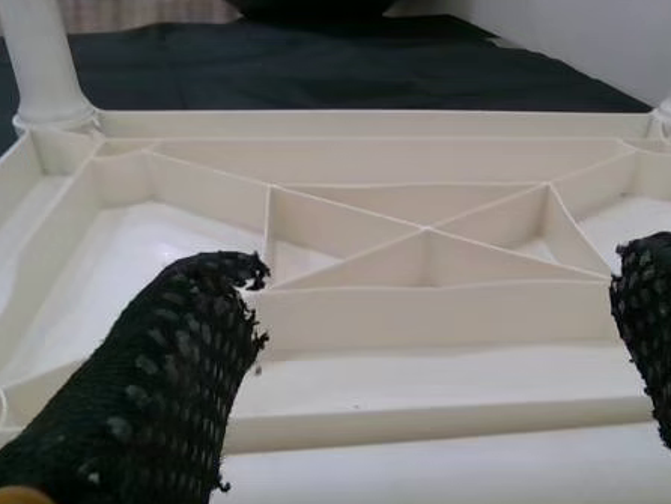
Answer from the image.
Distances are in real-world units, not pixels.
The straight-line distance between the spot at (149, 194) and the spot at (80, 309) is 4.1 in.
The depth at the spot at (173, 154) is 14.5 in.
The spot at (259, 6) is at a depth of 34.8 in.
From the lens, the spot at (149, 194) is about 14.2 in away.
